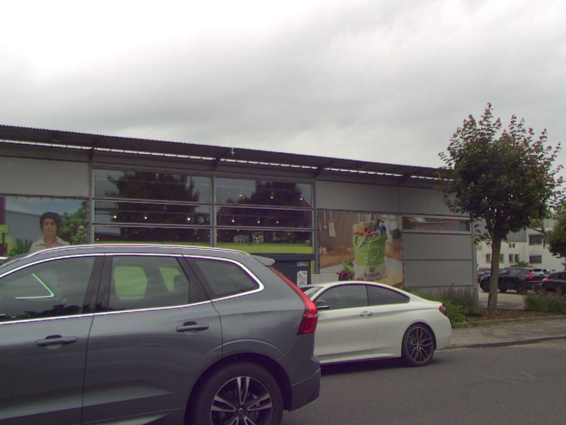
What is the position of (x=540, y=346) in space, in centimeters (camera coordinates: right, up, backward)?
(491, -245, -1014)

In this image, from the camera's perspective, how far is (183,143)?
612 inches

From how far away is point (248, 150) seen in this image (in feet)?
54.4

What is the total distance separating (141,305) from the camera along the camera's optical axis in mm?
3796

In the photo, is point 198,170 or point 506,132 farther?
point 506,132

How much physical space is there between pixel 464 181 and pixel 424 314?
10346 mm

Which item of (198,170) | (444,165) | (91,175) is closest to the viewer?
(91,175)

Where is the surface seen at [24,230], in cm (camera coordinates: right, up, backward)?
(-703, -47, -1430)

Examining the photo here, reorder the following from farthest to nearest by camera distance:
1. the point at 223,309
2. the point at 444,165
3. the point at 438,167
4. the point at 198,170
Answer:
1. the point at 438,167
2. the point at 444,165
3. the point at 198,170
4. the point at 223,309

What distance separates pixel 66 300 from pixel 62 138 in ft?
39.3

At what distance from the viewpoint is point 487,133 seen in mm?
18626

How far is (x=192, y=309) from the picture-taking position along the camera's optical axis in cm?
394

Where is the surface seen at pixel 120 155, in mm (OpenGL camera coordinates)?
(-4830, 1595, -15732)

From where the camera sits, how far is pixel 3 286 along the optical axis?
11.9ft

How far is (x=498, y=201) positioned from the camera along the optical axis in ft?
56.9

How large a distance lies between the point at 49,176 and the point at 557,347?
13.0 m

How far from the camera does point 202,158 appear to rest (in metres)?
16.7

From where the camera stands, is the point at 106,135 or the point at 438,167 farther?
the point at 438,167

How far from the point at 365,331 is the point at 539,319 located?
9261 millimetres

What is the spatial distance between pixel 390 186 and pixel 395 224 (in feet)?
4.59

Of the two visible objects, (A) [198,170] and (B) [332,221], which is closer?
(A) [198,170]

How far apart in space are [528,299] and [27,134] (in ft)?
53.9

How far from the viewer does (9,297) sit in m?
3.59
